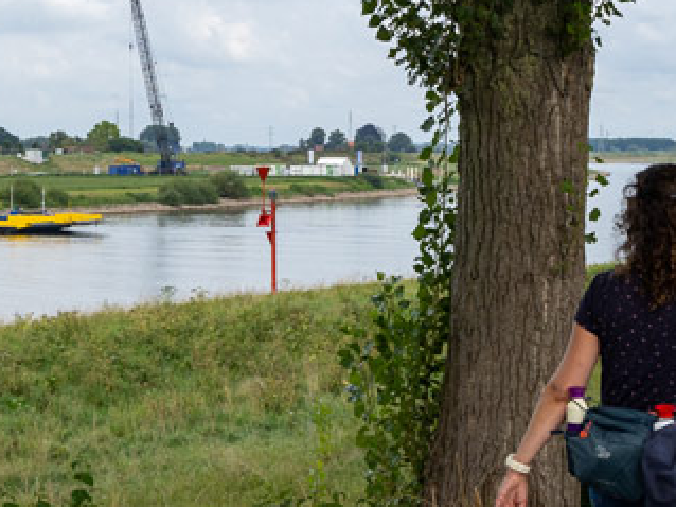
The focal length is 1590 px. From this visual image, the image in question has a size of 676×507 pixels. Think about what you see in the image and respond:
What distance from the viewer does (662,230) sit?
4590 mm

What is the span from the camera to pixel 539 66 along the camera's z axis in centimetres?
770

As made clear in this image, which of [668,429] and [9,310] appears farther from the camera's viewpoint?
[9,310]

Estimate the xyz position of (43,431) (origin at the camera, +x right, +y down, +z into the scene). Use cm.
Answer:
(-328, 199, 1748)

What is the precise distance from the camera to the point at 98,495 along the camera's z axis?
1289cm

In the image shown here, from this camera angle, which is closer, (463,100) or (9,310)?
(463,100)

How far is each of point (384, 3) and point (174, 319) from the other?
1879 centimetres

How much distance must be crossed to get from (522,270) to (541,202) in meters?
0.33

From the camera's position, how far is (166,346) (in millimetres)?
23193

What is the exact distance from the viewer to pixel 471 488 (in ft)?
25.2

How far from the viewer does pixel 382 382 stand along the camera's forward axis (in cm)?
806

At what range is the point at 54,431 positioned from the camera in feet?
57.4

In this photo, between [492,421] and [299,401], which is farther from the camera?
[299,401]

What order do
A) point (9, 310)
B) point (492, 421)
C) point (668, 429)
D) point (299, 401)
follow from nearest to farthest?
point (668, 429) < point (492, 421) < point (299, 401) < point (9, 310)

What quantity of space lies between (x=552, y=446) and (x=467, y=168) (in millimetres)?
1387

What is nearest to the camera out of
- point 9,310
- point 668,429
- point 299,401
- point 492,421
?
point 668,429

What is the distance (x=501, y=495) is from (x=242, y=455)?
1023 centimetres

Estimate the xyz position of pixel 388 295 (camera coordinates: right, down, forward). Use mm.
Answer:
(255, 221, 8298)

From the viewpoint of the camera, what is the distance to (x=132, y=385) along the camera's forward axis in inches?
821

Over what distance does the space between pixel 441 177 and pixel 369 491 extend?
169cm

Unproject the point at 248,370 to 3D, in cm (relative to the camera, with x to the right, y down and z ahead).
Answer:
(-121, 159, 2159)

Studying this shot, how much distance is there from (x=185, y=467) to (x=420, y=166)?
7.03 meters

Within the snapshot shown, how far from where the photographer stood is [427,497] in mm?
7972
